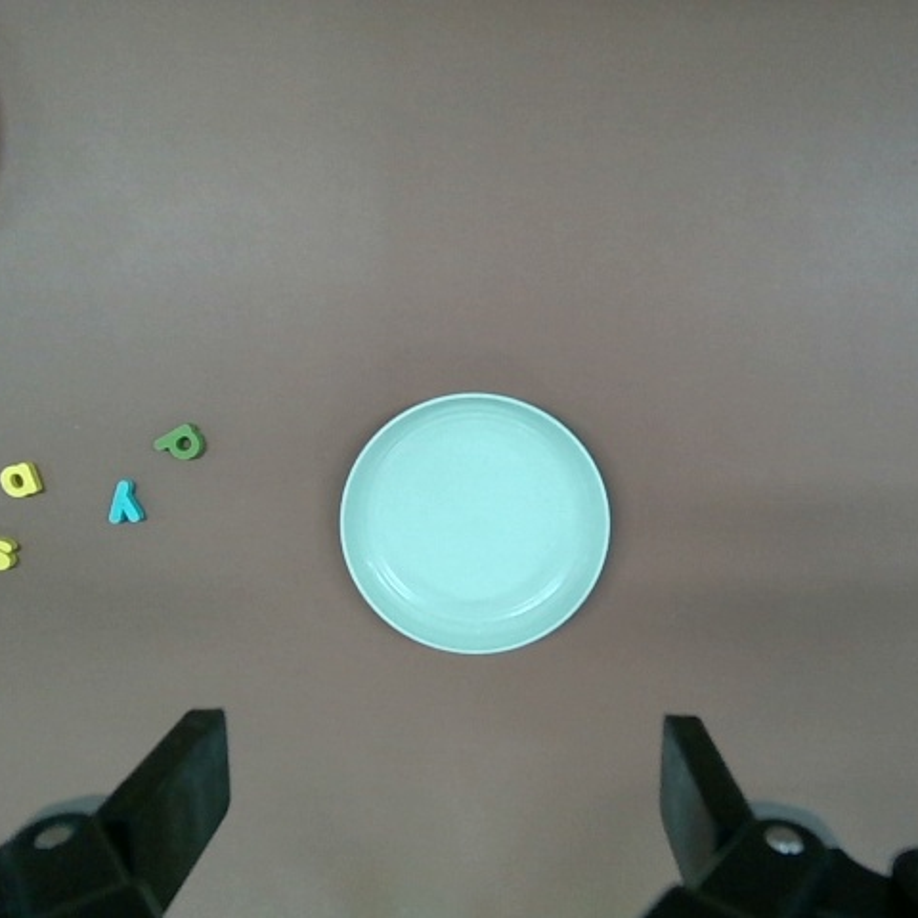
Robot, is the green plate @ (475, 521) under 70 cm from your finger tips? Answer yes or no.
yes
